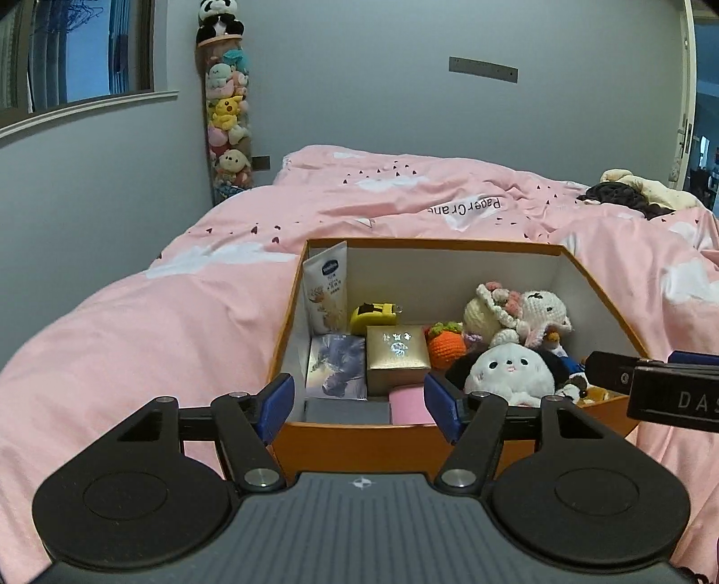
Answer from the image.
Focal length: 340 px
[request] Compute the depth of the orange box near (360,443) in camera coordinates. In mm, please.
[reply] The camera is 176 mm from the orange box near (360,443).
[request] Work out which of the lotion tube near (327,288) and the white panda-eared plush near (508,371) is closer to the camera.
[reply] The white panda-eared plush, by the look of it.
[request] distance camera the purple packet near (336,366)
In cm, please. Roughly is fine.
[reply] Its depth is about 32 cm.
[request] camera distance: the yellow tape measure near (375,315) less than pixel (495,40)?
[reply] yes
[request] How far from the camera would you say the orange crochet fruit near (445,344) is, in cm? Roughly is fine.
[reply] I'd estimate 33 cm.
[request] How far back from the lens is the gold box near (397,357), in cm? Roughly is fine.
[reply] Maybe 31 cm.
